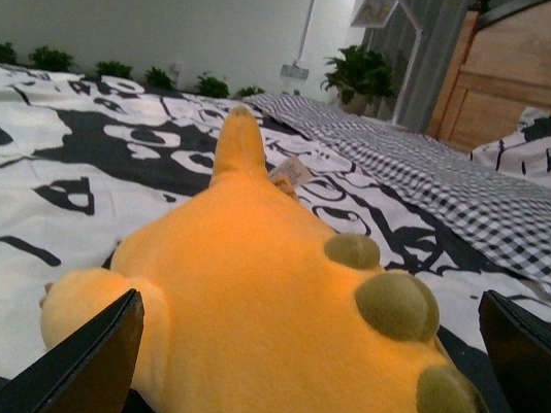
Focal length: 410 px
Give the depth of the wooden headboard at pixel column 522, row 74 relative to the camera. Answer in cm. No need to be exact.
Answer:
Close to 150 cm.
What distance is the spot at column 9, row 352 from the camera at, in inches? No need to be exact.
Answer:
Looks like 9 in.
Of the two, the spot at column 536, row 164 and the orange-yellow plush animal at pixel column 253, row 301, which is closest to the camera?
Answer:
Pretty sure it's the orange-yellow plush animal at pixel column 253, row 301.
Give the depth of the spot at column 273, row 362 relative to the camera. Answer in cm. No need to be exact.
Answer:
The camera is 12 cm from the spot at column 273, row 362.
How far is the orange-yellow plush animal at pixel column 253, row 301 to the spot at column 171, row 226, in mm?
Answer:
Roughly 81 mm.
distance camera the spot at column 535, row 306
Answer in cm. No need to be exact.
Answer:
39 cm.
